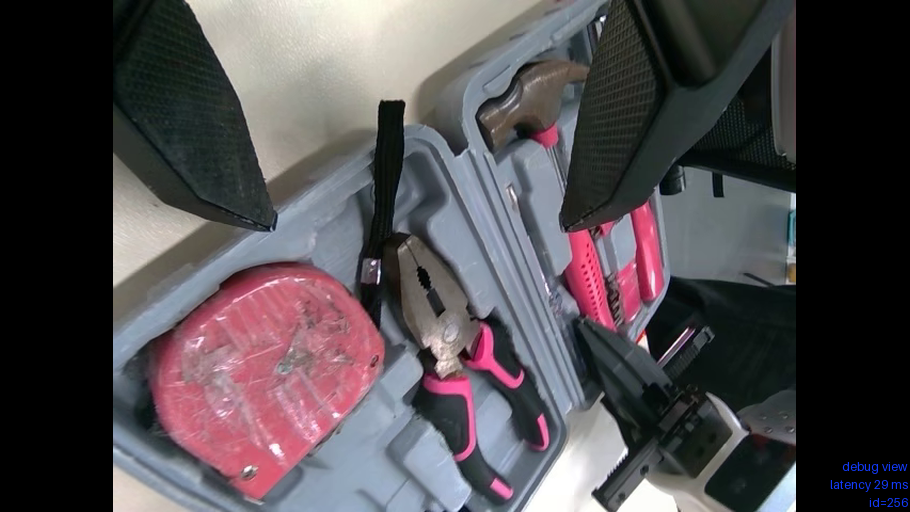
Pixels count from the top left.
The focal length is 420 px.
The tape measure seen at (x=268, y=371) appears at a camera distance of 0.11 m.
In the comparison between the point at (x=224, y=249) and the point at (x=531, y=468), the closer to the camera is the point at (x=224, y=249).
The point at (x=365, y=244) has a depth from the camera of 0.14 m.
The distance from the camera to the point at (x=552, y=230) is 0.19 m.
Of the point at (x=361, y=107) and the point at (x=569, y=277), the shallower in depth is the point at (x=361, y=107).
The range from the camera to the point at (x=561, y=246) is 0.20 m.
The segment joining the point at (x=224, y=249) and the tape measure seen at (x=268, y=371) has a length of 0.03 m.
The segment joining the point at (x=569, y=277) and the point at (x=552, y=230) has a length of 0.04 m.
